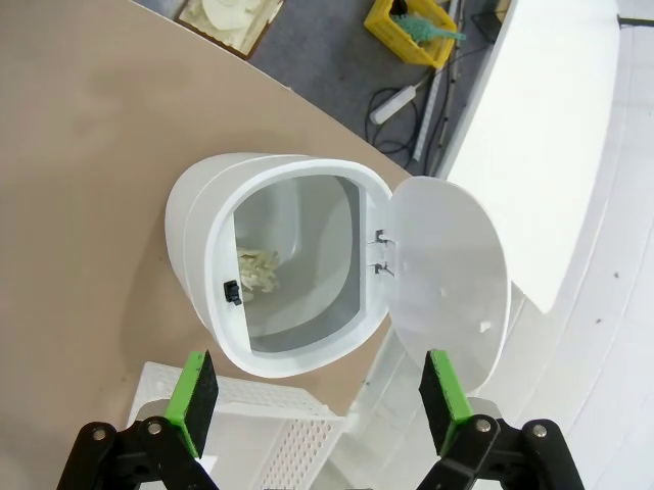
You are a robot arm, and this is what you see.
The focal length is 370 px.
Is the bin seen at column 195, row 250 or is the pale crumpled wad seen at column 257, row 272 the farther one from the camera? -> Looking at the bin seen at column 195, row 250 and the pale crumpled wad seen at column 257, row 272, the one further back is the pale crumpled wad.
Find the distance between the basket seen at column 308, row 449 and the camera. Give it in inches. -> The basket seen at column 308, row 449 appears at a camera distance of 15.0 inches.
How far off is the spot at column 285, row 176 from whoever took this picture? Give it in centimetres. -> The z-distance from the camera to the spot at column 285, row 176 is 19.2 centimetres.
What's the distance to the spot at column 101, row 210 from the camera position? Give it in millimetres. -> The z-distance from the camera to the spot at column 101, row 210 is 253 millimetres.
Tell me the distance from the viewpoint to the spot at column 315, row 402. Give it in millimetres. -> The camera is separated from the spot at column 315, row 402 by 371 millimetres.
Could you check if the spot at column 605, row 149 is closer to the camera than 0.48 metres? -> No
